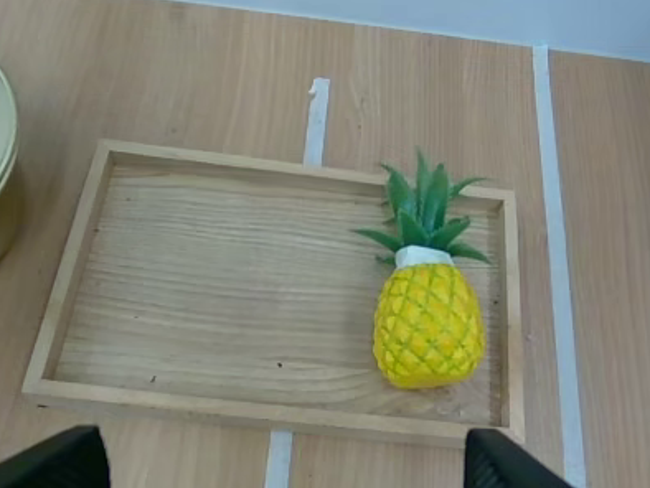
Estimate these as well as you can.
closer to camera (the pineapple at pixel (431, 319) vs the spot at pixel (197, 216)) - the pineapple at pixel (431, 319)
the wooden tray at pixel (221, 294) z-depth - 0.373 m
the wooden tray at pixel (221, 294) / the pineapple at pixel (431, 319) distance - 0.128 m
range to the spot at pixel (442, 201) - 0.343 m
dist the spot at pixel (446, 53) to the spot at pixel (591, 27) - 0.108 m
the spot at pixel (446, 472) depth from viewpoint - 0.339 m
farther target (the spot at pixel (183, 449), the spot at pixel (446, 53)) - the spot at pixel (446, 53)
camera-to-spot at pixel (591, 27) distance - 0.471 m
